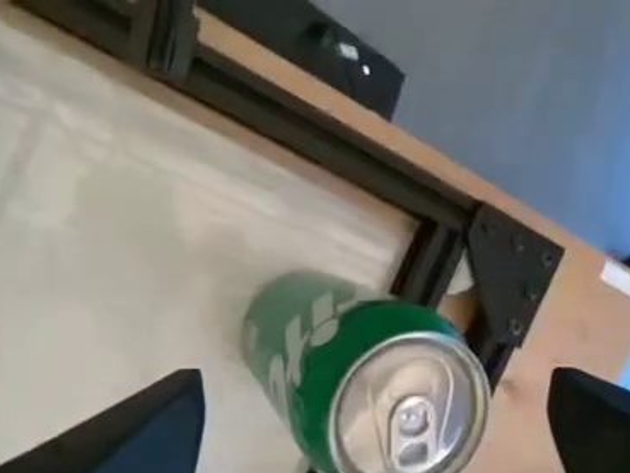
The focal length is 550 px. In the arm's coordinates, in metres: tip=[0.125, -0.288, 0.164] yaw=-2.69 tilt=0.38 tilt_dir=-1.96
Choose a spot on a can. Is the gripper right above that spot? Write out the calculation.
Can: pixel (367, 369)
Spot straight below the gripper: (288, 331)
Gap right in the image ≈ 0.016 m
Gap up in the image ≈ -0.007 m
Image right, in the arm's axes = (cos(yaw), sin(yaw)) = (cos(-2.69), sin(-2.69)) = (-0.900, -0.436)
Image up, in the arm's axes = (-sin(yaw), cos(yaw)) = (0.436, -0.900)
Move = gap right · image right + gap up · image up = 0.016 · (-0.900, -0.436) + (-0.007) · (0.436, -0.900) = (-0.017, -0.001) m
Goal = tip + move = (0.125, -0.288) + (-0.017, -0.001) = (0.108, -0.289) m
Length of the move = √((-0.017)² + (-0.001)²) = 0.017 m
Lined up (within 0.02 m)? 0.017 < 0.02, so yes
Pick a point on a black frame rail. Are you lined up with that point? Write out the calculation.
Black frame rail: pixel (144, 31)
Spot straight below the gripper: (288, 331)
Gap right in the image ≈ -0.046 m
Gap up in the image ≈ 0.114 m
Image right, in the arm's axes = (cos(yaw), sin(yaw)) = (cos(-2.69), sin(-2.69)) = (-0.900, -0.436)
Image up, in the arm's axes = (-sin(yaw), cos(yaw)) = (0.436, -0.900)
Move = gap right · image right + gap up · image up = -0.046 · (-0.900, -0.436) + 0.114 · (0.436, -0.900) = (0.091, -0.083) m
Goal = tip + move = (0.125, -0.288) + (0.091, -0.083) = (0.216, -0.371) m
Length of the move = √(0.091² + (-0.083)²) = 0.123 m
Lined up (within 0.02 m)? 0.123 ≥ 0.02, so no
